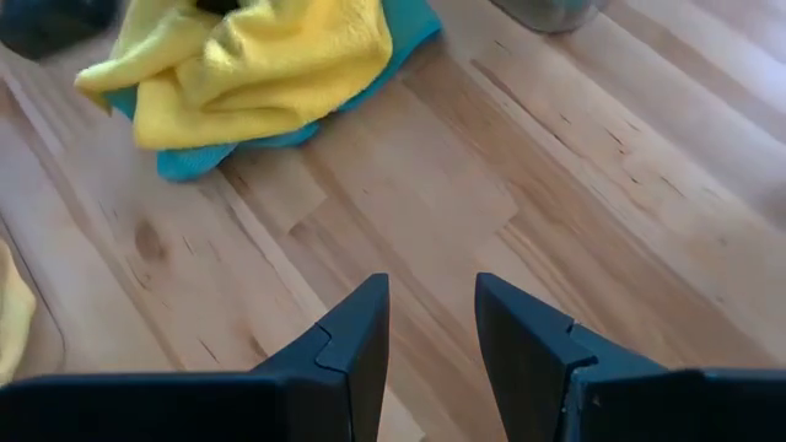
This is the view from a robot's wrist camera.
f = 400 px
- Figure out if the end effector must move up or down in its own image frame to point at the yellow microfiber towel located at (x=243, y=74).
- Up
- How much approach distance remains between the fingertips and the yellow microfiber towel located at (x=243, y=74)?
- Roughly 4.6 inches
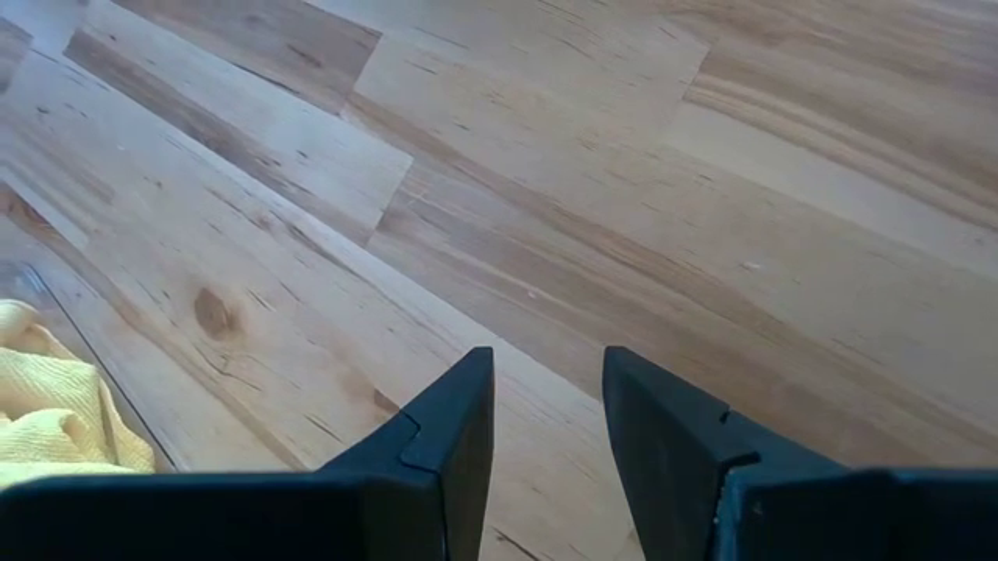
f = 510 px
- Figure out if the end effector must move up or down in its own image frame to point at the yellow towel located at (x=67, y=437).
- Down
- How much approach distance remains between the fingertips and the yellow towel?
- Roughly 3.0 inches
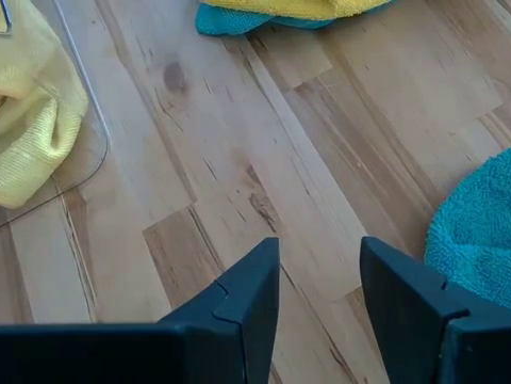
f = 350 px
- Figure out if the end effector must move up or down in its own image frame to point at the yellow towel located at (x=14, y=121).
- Up
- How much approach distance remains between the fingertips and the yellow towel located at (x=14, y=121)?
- Roughly 6.1 inches
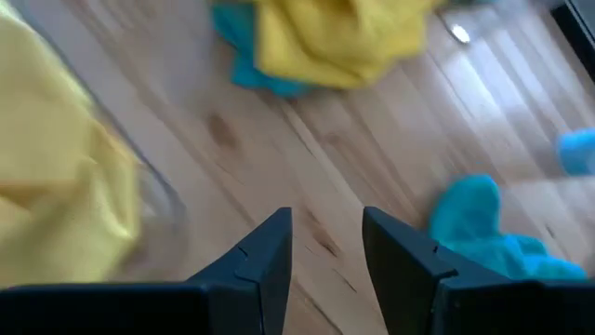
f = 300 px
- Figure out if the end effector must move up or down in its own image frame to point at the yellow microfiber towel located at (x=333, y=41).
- Up
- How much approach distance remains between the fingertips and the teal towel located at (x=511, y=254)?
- Roughly 6.0 inches
